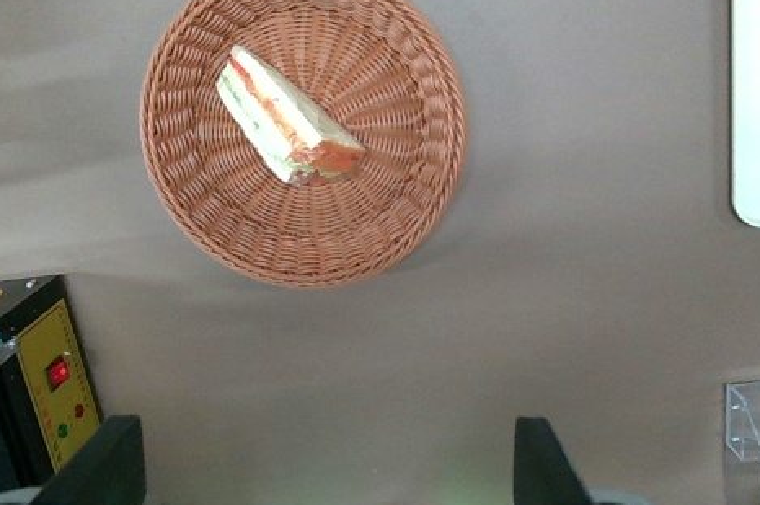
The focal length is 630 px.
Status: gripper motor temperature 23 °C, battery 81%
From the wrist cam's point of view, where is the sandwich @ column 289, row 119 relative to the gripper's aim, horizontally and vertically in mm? 59 to the left; 78 up
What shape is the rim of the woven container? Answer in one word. Round
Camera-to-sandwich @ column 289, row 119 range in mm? 509
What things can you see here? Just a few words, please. Wicker basket, sandwich, black and yellow device, clear plastic piece, white object, dark gripper fingers
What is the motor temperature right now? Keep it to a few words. 23 °C
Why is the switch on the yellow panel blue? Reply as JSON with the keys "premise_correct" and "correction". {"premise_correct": false, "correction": "The switch on the yellow panel is red, not blue."}
